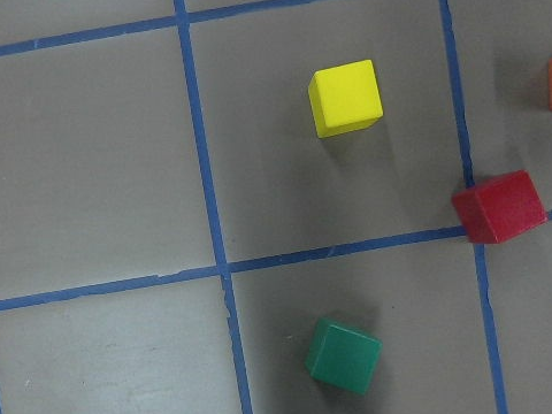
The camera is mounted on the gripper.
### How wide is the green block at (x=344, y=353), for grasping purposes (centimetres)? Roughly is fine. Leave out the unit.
6

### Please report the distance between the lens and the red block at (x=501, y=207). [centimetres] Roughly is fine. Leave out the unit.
45

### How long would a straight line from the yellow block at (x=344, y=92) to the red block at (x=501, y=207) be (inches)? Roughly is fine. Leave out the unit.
6

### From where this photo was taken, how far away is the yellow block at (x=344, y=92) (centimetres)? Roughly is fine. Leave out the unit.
45

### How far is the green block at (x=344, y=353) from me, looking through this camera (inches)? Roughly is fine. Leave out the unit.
18

